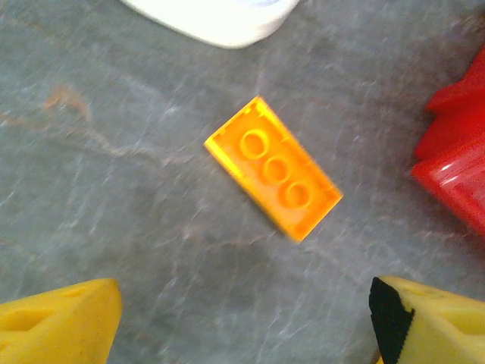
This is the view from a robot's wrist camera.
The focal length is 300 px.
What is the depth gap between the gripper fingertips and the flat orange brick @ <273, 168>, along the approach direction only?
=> 5.9 cm.
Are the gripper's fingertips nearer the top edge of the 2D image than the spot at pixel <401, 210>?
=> No.
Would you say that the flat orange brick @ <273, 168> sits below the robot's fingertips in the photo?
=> No.
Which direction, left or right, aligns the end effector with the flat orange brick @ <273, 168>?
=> Right.
